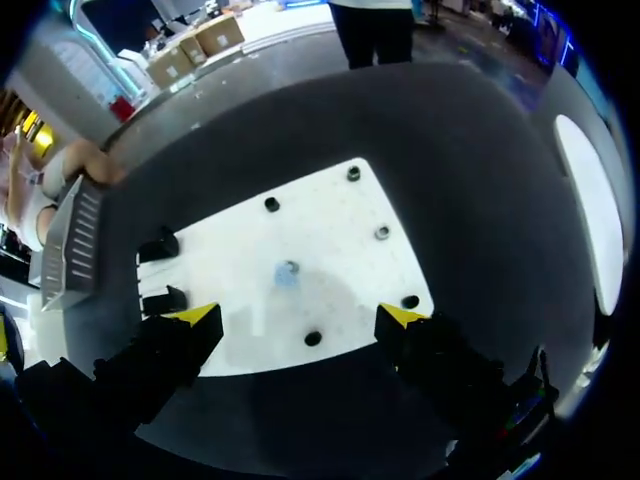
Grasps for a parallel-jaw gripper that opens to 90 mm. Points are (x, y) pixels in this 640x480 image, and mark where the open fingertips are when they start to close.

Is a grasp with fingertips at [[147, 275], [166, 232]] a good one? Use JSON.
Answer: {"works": true}

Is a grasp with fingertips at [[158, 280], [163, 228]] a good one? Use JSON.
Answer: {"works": true}

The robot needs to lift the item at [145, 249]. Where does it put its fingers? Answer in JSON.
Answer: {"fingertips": [[143, 265], [188, 239]]}

